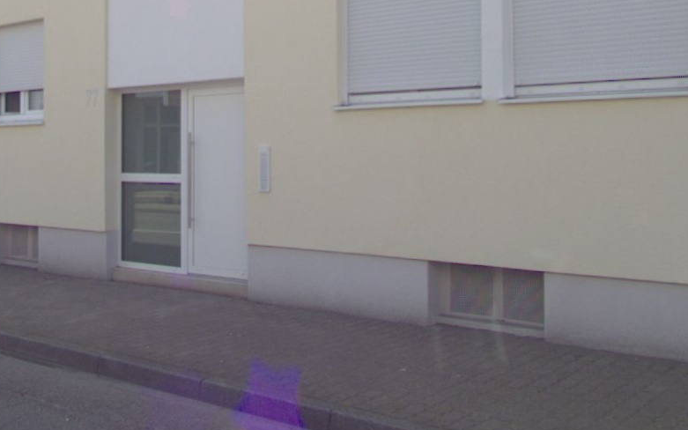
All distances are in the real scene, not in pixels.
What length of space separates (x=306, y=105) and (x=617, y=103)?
2.70 meters

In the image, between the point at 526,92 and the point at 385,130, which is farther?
the point at 385,130

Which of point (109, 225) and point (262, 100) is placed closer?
point (262, 100)

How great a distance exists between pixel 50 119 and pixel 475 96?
5319 millimetres

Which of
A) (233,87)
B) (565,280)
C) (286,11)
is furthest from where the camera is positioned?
(233,87)

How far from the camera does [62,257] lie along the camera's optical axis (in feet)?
33.6

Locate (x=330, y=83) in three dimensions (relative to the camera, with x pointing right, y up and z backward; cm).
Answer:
(-12, 116, -806)

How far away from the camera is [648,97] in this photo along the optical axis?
6.81m

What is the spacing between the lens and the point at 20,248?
11041 mm

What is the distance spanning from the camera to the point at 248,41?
856 cm

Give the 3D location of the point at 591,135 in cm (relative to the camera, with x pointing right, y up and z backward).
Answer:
(178, 59, -691)

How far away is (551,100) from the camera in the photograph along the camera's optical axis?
23.7 ft

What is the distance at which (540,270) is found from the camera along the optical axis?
717 centimetres

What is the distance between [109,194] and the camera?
32.2 ft

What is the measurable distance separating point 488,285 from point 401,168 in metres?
1.16

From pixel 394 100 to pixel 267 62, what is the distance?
4.41 feet

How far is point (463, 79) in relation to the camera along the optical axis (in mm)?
7515

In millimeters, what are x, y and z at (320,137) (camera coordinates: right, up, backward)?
(-220, 694, -8152)

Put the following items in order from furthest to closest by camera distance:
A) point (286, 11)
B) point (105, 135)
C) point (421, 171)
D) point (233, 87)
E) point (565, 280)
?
point (105, 135) > point (233, 87) > point (286, 11) > point (421, 171) > point (565, 280)

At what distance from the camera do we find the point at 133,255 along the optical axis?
10.1 metres

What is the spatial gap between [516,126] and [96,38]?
500cm

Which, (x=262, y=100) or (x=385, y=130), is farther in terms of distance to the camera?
(x=262, y=100)

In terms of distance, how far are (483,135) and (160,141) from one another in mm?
3990
